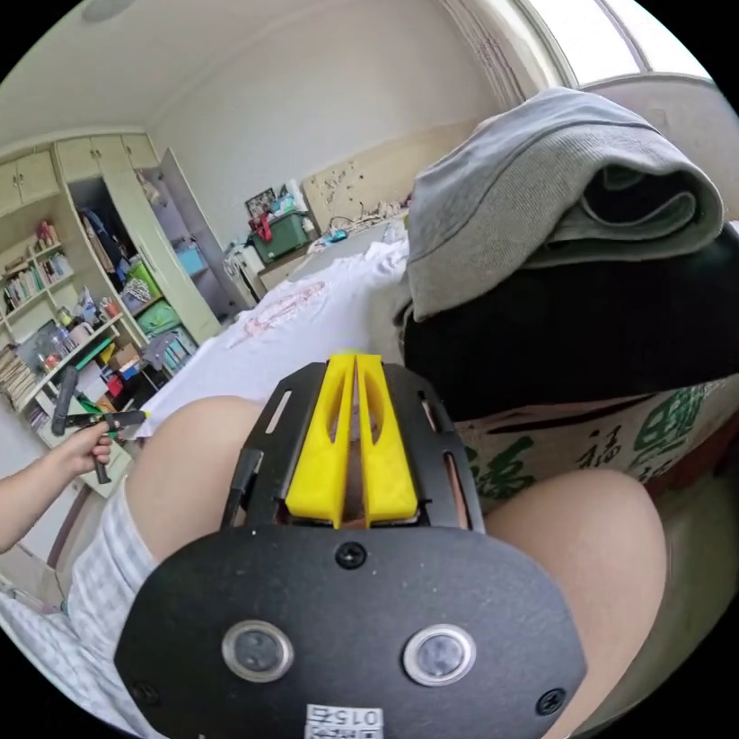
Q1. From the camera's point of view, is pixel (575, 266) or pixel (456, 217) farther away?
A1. pixel (456, 217)

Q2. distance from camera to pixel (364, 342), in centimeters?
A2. roughly 34.6 centimeters

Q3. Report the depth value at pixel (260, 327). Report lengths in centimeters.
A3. roughly 65.5 centimeters

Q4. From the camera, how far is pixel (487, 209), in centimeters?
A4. roughly 16.4 centimeters

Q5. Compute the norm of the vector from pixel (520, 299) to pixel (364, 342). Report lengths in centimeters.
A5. roughly 21.7 centimeters

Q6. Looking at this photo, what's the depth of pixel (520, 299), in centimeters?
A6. roughly 16.7 centimeters

